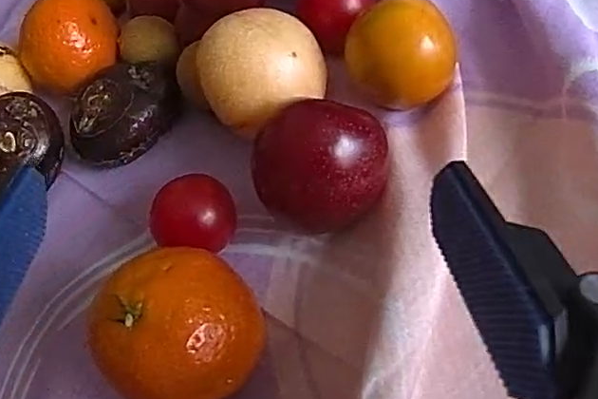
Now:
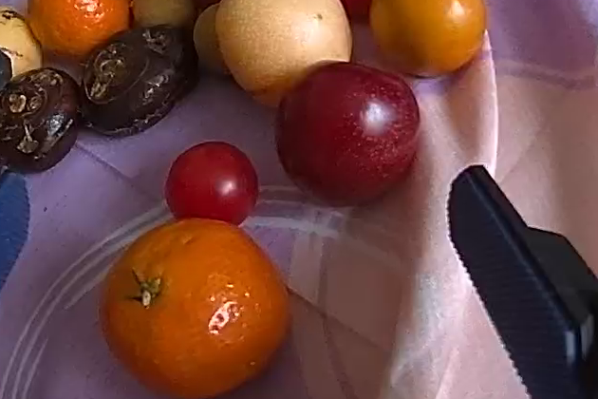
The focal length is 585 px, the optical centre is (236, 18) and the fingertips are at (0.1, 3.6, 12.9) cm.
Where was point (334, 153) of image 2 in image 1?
[306, 185]
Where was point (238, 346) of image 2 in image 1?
[215, 364]
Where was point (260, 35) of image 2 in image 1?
[237, 73]
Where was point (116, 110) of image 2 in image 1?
[102, 143]
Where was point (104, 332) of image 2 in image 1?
[92, 351]
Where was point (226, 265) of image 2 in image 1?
[203, 289]
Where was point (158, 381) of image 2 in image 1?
[142, 397]
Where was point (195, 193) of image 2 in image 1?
[176, 222]
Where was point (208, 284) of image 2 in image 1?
[186, 307]
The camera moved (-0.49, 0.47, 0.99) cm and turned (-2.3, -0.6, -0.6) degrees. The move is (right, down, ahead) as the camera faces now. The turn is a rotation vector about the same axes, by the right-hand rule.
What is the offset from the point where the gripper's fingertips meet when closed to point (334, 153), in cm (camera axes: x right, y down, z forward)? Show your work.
Match in image 1: (306, 185)
Lens distortion: small
Corrected for the turn = (306, 185) rotated by (2.3, 0.6, 0.6) degrees = (310, 161)
Disparity in x = 310 - 334 = -24 px
Pixels from centre = 310 - 236 = 74 px
Depth = (focal length · move right - pixels from centre · move ahead) / disparity = (585 · (-0.49) - 74 · 0.99) / (-24) = (-286.65 - 73.26) / (-24) = -359.91 / (-24) = 15.0 cm
Right of the camera = (x - centre x) · depth / focal length = (334 - 236) · 15.0 / 585 = 2.5 cm
Down from the camera = (y - centre y) · depth / focal length = (153 - 18) · 15.0 / 585 = 3.5 cm
From the fingertips = (right, down, depth) - fingertips = (2.5, 3.5, 15.0) - (0.1, 3.6, 12.9) = (2.4, -0.1, 2.1) cm
Is that point where the fingertips would close? no
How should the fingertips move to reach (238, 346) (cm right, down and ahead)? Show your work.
Match in image 1: (215, 364)
Lens distortion: too large to triangulate
Depth ≈ 11.7 cm
Right of the camera ≈ 0.1 cm
Down from the camera ≈ 7.4 cm
From the fingertips = (right, down, depth) - fingertips = (0.1, 7.4, 11.7) - (0.1, 3.6, 12.9) = (0.0, 3.8, -1.2) cm
Is that point where the fingertips would close? no
